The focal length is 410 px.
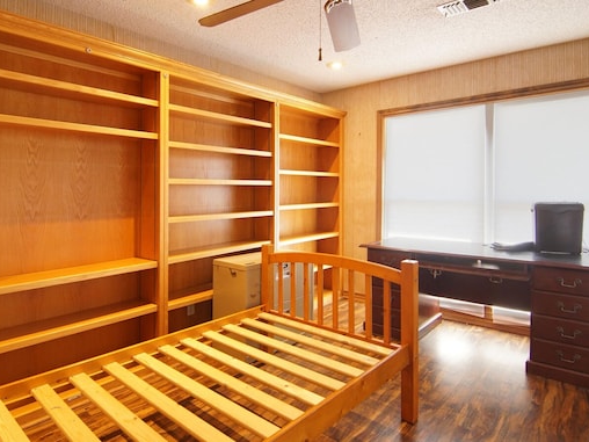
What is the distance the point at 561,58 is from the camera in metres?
3.44

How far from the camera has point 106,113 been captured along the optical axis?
2750 millimetres

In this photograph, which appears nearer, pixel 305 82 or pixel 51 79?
pixel 51 79

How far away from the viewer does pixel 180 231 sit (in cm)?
330

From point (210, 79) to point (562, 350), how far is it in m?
3.05

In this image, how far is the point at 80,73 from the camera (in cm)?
259

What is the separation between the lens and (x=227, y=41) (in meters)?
3.17

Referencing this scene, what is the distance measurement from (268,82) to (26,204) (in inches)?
101

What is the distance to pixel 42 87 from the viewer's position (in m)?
2.26

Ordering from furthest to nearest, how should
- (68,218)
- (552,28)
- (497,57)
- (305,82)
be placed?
(305,82), (497,57), (552,28), (68,218)

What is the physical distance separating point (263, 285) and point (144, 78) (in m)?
1.71

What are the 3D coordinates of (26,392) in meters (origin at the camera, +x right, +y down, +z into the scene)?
(-1.12, 0.71, 1.62)

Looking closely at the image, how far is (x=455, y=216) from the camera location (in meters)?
4.05

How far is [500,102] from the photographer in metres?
3.77

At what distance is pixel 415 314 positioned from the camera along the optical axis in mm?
2142

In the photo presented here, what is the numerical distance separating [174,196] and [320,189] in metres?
2.11

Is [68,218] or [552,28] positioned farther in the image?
[552,28]

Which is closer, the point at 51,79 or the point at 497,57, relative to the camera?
the point at 51,79

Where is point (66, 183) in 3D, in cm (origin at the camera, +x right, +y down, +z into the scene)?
(-150, -25, 258)

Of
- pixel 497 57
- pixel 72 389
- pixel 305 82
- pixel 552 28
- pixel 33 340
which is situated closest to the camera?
pixel 72 389

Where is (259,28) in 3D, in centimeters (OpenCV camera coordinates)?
(-26, -140, 293)

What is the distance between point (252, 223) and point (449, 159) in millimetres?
2025

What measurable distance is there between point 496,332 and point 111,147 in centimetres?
352
